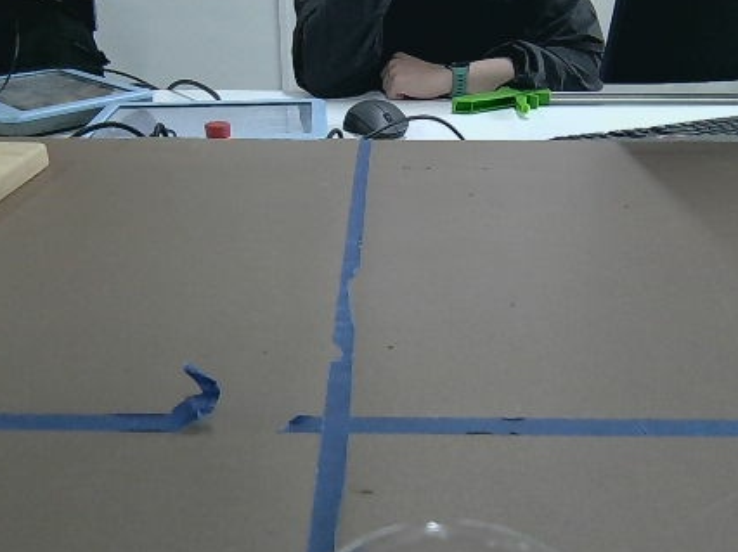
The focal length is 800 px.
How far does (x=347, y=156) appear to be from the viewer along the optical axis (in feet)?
2.028

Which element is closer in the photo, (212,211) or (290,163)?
(212,211)

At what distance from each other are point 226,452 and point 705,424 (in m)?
0.178

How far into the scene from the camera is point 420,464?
279mm

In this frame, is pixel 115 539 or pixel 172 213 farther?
pixel 172 213

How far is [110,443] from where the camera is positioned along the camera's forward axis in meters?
0.290

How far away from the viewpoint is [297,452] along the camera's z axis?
0.285 metres

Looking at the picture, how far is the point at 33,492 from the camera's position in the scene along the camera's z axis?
265mm

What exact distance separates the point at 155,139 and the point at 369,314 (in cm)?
35.3

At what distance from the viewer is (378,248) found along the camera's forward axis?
45.5cm

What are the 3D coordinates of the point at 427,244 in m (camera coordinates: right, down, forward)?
(0.033, -0.018, 0.460)

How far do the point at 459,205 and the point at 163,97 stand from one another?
2.855 feet

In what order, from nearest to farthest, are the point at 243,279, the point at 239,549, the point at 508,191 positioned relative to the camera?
1. the point at 239,549
2. the point at 243,279
3. the point at 508,191

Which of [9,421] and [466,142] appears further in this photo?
[466,142]

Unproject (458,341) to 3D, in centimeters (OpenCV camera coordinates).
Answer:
(4.0, 2.9, 35.8)

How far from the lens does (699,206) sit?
0.520 metres

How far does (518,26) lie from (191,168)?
2.968 feet

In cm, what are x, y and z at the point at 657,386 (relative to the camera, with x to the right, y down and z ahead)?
(11.7, 4.5, 32.7)

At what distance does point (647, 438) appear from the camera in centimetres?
29.4

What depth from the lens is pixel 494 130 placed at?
108.7 cm

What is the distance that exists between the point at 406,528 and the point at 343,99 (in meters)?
1.056

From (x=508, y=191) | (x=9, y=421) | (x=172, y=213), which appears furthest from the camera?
(x=508, y=191)

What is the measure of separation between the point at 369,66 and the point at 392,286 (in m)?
0.909
